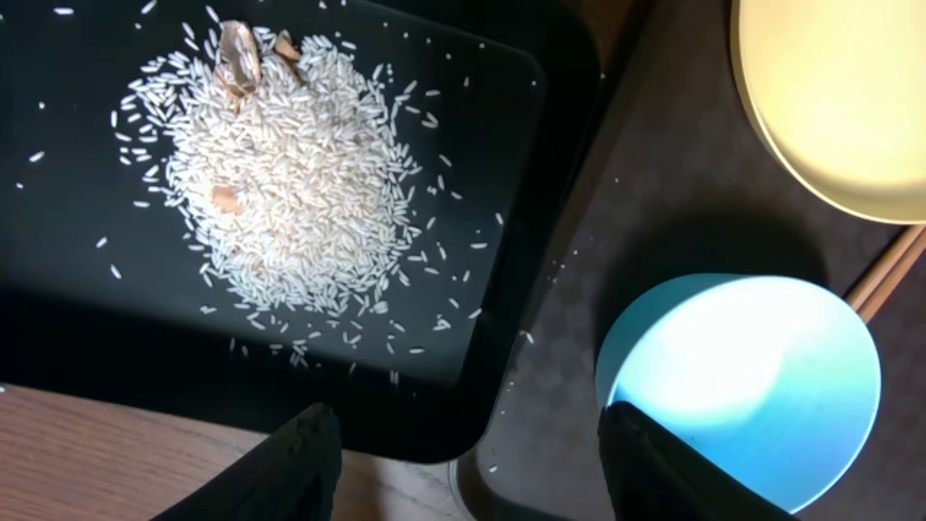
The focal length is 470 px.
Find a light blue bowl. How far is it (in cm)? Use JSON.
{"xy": [738, 355], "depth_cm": 23.9}
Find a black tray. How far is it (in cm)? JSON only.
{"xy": [110, 339], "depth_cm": 21.1}
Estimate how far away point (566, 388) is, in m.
0.238
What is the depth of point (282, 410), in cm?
20.2
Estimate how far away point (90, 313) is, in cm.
21.1
